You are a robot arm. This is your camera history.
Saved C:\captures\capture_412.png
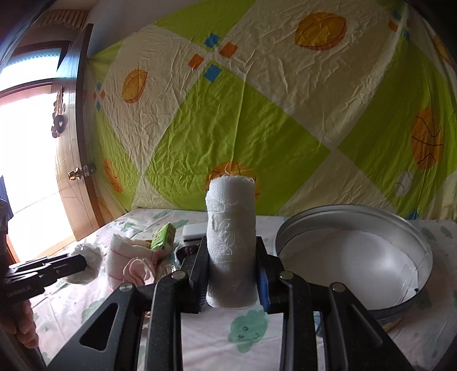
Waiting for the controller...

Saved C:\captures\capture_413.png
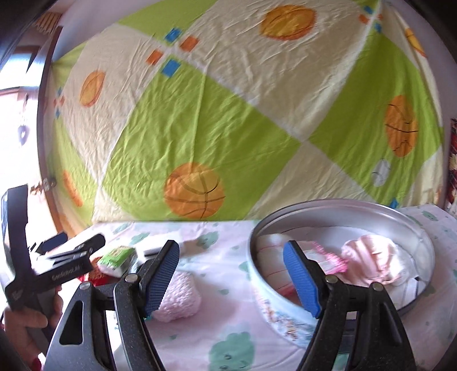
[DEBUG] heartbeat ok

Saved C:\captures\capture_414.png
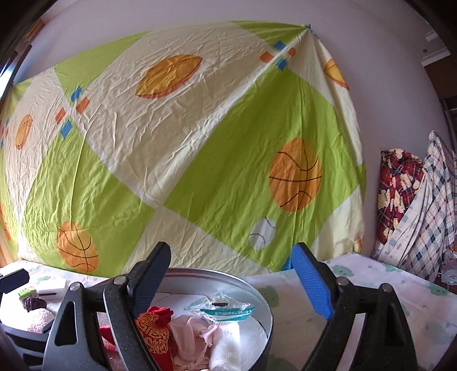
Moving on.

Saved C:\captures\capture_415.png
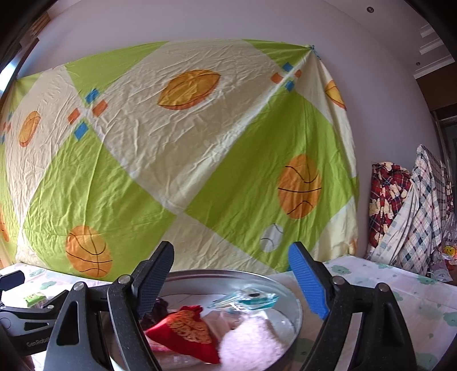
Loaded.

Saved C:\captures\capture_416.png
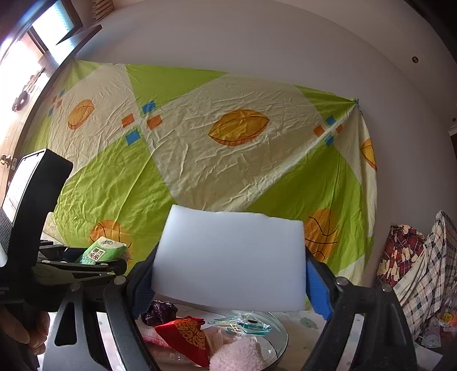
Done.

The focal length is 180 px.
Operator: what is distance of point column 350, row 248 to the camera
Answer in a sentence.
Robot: From the viewpoint of this photo, point column 350, row 248 is 41.5 cm away.
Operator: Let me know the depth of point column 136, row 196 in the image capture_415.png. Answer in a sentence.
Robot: From where the picture was taken, point column 136, row 196 in the image capture_415.png is about 33.1 cm away.
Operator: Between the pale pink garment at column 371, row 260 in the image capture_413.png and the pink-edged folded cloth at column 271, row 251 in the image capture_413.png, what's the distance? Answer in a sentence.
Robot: The estimated distance from the pink-edged folded cloth at column 271, row 251 in the image capture_413.png to the pale pink garment at column 371, row 260 in the image capture_413.png is 15.0 cm.
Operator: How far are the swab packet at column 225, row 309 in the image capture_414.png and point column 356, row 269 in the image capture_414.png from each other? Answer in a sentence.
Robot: The estimated distance from point column 356, row 269 in the image capture_414.png to the swab packet at column 225, row 309 in the image capture_414.png is 32.9 cm.
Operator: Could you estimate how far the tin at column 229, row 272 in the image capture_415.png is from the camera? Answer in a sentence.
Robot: Along the camera's viewing axis, the tin at column 229, row 272 in the image capture_415.png is 31.6 cm out.
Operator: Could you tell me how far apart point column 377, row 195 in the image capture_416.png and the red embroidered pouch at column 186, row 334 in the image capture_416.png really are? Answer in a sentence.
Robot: The distance from point column 377, row 195 in the image capture_416.png to the red embroidered pouch at column 186, row 334 in the image capture_416.png is 62.4 cm.
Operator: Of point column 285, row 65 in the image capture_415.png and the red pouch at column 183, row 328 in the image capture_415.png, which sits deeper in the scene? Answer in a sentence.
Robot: In terms of distance to the camera, between point column 285, row 65 in the image capture_415.png and the red pouch at column 183, row 328 in the image capture_415.png the larger belongs to point column 285, row 65 in the image capture_415.png.
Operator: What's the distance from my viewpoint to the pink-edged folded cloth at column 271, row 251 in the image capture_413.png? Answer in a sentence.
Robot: The z-distance from the camera to the pink-edged folded cloth at column 271, row 251 in the image capture_413.png is 21.6 cm.
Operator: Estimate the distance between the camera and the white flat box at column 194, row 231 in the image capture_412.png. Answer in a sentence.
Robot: The white flat box at column 194, row 231 in the image capture_412.png appears at a camera distance of 38.2 cm.
